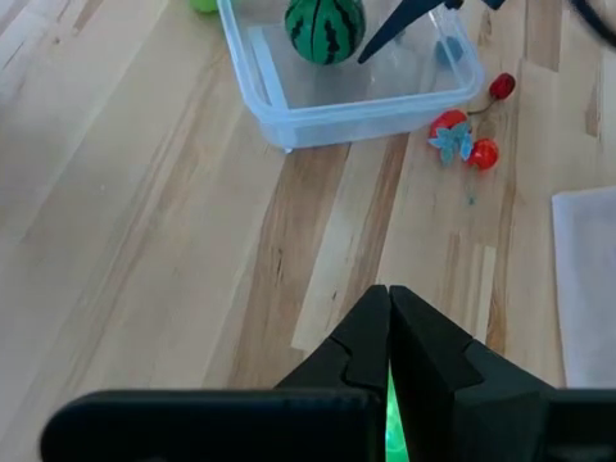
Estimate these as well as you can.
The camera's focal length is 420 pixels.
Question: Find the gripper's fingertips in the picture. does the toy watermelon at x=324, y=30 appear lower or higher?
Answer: higher

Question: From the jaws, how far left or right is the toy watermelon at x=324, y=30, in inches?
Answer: 1.4 in left

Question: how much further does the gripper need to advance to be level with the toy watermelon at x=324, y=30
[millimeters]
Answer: approximately 240 mm

